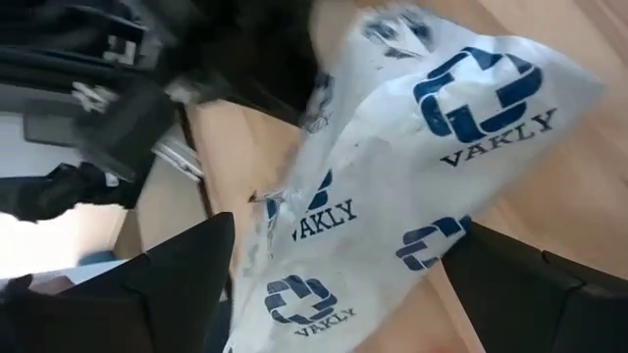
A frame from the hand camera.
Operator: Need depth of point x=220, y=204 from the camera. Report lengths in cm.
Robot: about 31.9 centimetres
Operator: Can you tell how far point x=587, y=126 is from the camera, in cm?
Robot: about 10.9 centimetres
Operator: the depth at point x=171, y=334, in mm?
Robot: about 67 millimetres
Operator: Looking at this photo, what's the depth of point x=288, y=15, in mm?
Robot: about 152 millimetres
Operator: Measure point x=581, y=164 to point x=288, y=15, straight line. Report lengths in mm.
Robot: about 135 millimetres
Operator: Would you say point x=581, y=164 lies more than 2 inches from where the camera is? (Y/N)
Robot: Y
